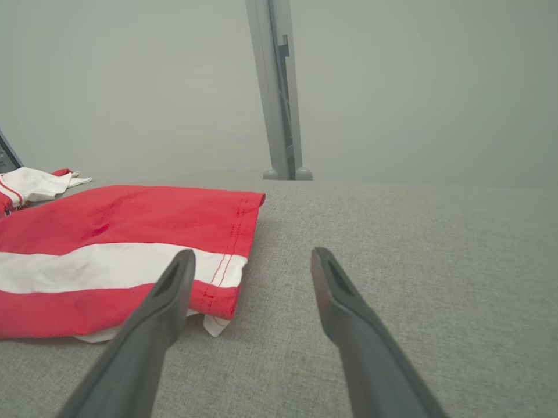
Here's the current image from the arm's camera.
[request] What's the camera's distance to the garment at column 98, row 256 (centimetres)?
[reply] 19.0
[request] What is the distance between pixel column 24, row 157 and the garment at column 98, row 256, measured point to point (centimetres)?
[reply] 101.7
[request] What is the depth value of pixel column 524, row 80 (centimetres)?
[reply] 45.0
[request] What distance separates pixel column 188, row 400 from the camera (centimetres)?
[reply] 14.4
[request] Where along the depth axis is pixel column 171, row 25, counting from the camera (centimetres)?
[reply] 52.3
